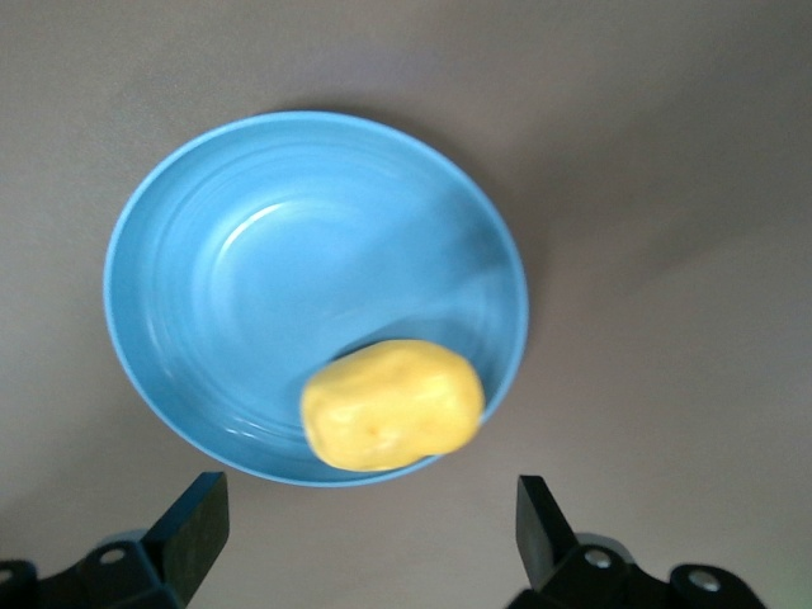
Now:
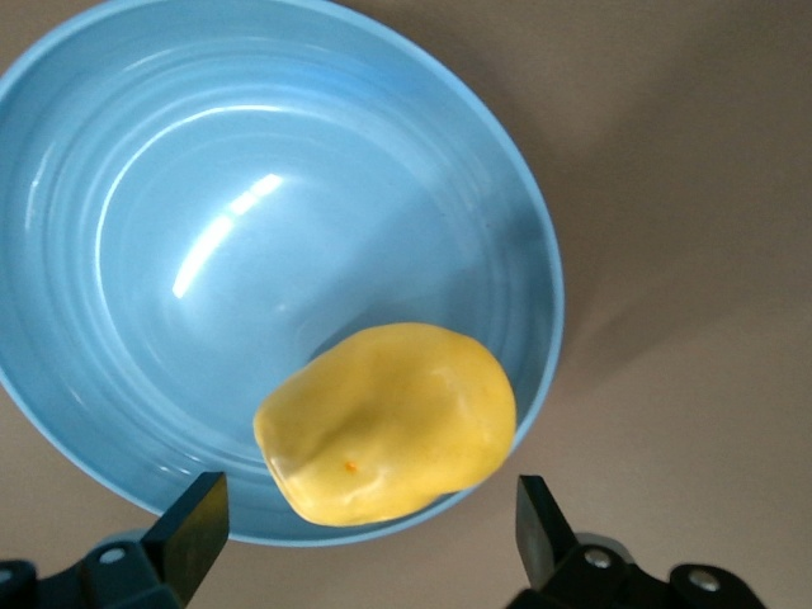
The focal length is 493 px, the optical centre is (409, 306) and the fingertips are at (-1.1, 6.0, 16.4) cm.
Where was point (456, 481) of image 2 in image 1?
[440, 447]
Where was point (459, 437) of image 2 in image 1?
[448, 419]
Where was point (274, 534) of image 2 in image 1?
[314, 478]
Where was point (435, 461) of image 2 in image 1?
[429, 433]
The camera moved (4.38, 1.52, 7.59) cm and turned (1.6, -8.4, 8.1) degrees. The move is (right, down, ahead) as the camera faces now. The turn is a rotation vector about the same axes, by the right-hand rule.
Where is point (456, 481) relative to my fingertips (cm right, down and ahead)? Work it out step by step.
Same point in image 1: (440, 447)
Lens distortion: small
Corrected for the turn = (440, 447) rotated by (-1.6, 8.4, -8.1) degrees = (536, 454)
Disparity in x = 536 - 456 = 80 px
Pixels from centre = 536 - 409 = 127 px
Depth = (focal length * move right - pixels from centre * move ahead) / disparity = (493 * 4.38 - 127 * 7.59) / 80 = (2159.34 - 963.93) / 80 = 1195.41 / 80 = 14.9 cm
Right of the camera = (x - centre x) * depth / focal length = (456 - 409) * 14.9 / 493 = 1.4 cm
Down from the camera = (y - centre y) * depth / focal length = (481 - 306) * 14.9 / 493 = 5.3 cm
Offset = (right, down, depth) - fingertips = (1.4, 5.3, 14.9) - (-1.1, 6.0, 16.4) = (2.5, -0.7, -1.5) cm
Between the fingers? maybe
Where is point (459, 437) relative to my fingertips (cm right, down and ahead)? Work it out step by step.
Same point in image 1: (448, 419)
Lens distortion: small
Corrected for the turn = (448, 419) rotated by (-1.6, 8.4, -8.1) degrees = (540, 425)
Disparity in x = 540 - 459 = 81 px
Pixels from centre = 540 - 409 = 131 px
Depth = (focal length * move right - pixels from centre * move ahead) / disparity = (493 * 4.38 - 131 * 7.59) / 81 = (2159.34 - 994.29) / 81 = 1165.05 / 81 = 14.4 cm
Right of the camera = (x - centre x) * depth / focal length = (459 - 409) * 14.4 / 493 = 1.5 cm
Down from the camera = (y - centre y) * depth / focal length = (437 - 306) * 14.4 / 493 = 3.8 cm
Offset = (right, down, depth) - fingertips = (1.5, 3.8, 14.4) - (-1.1, 6.0, 16.4) = (2.6, -2.2, -2.0) cm
Between the fingers? no
